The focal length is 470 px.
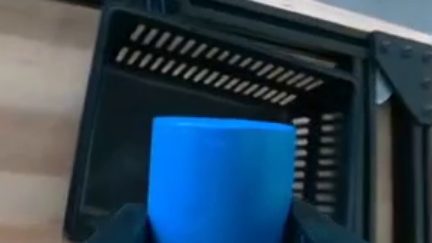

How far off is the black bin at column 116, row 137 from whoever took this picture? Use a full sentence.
Along the camera's viewing axis, the black bin at column 116, row 137 is 0.259 m out.
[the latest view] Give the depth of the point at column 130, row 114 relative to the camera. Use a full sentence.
The camera depth at the point at column 130, row 114 is 0.265 m.
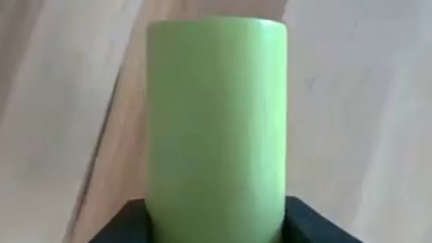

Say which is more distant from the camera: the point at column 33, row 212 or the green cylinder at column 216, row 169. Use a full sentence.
Of the point at column 33, row 212 and the green cylinder at column 216, row 169, the more distant from the viewpoint is the point at column 33, row 212.
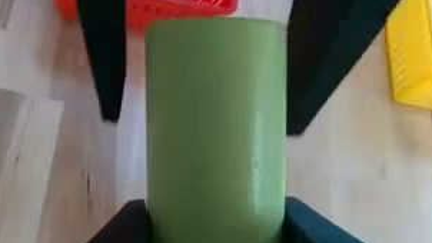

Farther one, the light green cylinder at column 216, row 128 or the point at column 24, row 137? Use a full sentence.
In terms of distance to the camera, between the light green cylinder at column 216, row 128 and the point at column 24, row 137 the larger belongs to the point at column 24, row 137.
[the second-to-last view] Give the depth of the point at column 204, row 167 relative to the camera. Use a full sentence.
The camera sees the point at column 204, row 167 at a depth of 0.088 m.
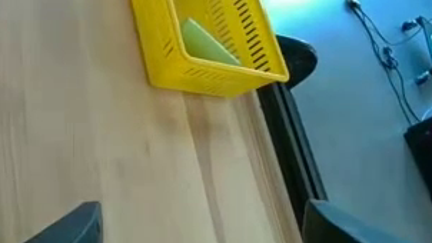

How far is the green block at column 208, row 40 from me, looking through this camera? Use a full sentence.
From the lens, the green block at column 208, row 40 is about 0.390 m away.
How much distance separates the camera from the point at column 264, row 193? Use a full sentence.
The camera depth at the point at column 264, row 193 is 0.390 m.
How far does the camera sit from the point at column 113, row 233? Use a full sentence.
The range from the camera to the point at column 113, row 233 is 0.279 m.
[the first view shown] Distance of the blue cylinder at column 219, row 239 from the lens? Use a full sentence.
The camera sees the blue cylinder at column 219, row 239 at a depth of 0.086 m.
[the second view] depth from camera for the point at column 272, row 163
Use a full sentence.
Along the camera's viewing axis, the point at column 272, row 163 is 0.092 m out.
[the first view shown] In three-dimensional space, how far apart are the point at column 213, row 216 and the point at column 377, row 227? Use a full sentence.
The point at column 213, row 216 and the point at column 377, row 227 are 0.271 m apart.
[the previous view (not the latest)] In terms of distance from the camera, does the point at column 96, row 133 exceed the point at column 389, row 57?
no
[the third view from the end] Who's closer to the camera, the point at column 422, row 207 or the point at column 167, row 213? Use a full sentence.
Looking at the point at column 422, row 207 and the point at column 167, row 213, what sits nearer the lens is the point at column 167, row 213.
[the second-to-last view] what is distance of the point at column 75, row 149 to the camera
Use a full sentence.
The distance between the lens and the point at column 75, row 149 is 0.262 m.
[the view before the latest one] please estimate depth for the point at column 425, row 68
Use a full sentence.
Relative to the camera, the point at column 425, row 68 sits at a depth of 0.331 m.
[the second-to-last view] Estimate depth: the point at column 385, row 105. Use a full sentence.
The point at column 385, row 105 appears at a camera distance of 0.353 m.
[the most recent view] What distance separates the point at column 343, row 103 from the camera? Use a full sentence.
The photo places the point at column 343, row 103 at a depth of 2.499 m.
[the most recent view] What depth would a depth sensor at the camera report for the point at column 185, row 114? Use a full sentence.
The point at column 185, row 114 appears at a camera distance of 0.371 m.
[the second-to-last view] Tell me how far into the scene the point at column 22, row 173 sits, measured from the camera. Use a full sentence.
The point at column 22, row 173 is at a depth of 0.247 m.
